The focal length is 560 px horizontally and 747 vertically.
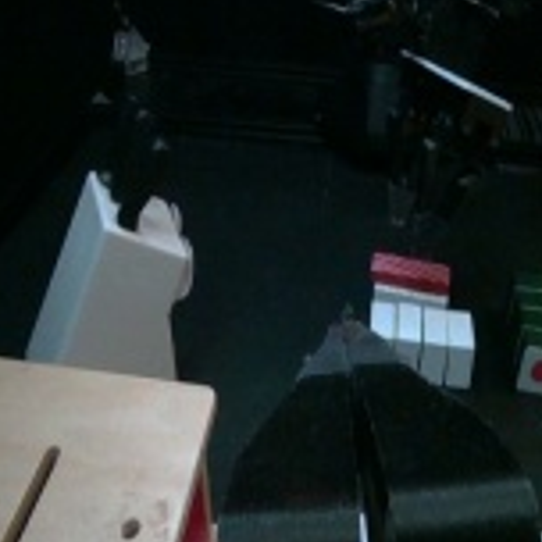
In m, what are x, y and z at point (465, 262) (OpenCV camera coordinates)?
(0.210, -0.007, 0.586)

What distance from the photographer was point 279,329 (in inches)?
20.74

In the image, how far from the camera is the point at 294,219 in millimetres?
645

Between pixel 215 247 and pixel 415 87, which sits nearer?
pixel 415 87

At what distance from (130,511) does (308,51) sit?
0.759 m

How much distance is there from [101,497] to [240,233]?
39.0cm

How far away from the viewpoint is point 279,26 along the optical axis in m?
0.908

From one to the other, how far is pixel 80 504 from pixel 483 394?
1.120ft

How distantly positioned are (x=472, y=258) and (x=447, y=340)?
157 millimetres

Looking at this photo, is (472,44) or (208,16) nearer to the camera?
(472,44)

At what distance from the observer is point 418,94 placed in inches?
16.71

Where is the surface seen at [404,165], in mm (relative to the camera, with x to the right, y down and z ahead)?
(109, -64, 446)

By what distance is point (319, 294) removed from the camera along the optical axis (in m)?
0.560

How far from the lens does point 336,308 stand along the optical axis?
1.790ft

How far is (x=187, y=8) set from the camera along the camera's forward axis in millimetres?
935

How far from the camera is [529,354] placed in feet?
1.478

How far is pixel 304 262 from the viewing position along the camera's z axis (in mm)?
593

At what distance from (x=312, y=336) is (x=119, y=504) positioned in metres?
0.287

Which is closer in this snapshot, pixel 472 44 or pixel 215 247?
pixel 472 44

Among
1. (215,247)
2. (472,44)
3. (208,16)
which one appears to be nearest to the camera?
(472,44)

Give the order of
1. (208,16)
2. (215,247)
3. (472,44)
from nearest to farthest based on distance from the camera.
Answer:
1. (472,44)
2. (215,247)
3. (208,16)

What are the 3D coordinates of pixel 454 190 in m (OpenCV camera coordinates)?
(0.148, -0.049, 0.438)

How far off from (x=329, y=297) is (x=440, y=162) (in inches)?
6.68
